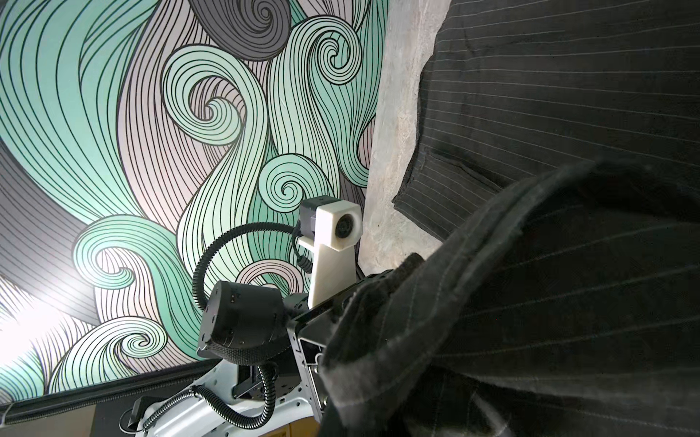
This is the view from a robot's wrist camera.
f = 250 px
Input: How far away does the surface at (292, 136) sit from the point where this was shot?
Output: 56.7 cm
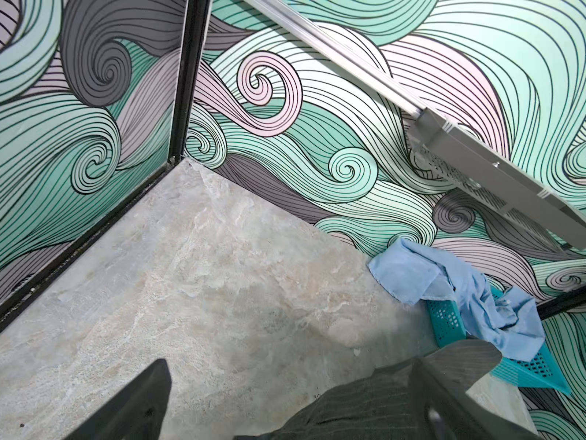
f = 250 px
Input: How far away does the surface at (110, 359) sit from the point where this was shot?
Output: 34.5 cm
